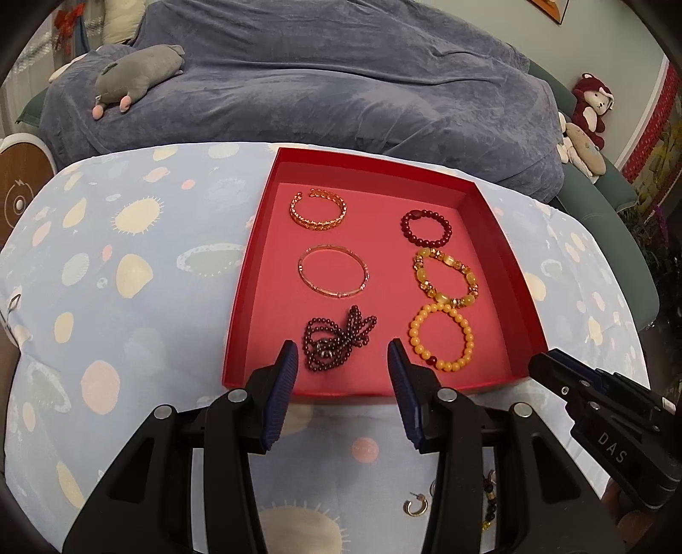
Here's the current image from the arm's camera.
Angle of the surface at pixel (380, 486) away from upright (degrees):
90 deg
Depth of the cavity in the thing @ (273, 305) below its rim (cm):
4.4 centimeters
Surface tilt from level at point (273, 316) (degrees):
0 deg
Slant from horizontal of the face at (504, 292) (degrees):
89 deg
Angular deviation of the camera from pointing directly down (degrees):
36 deg
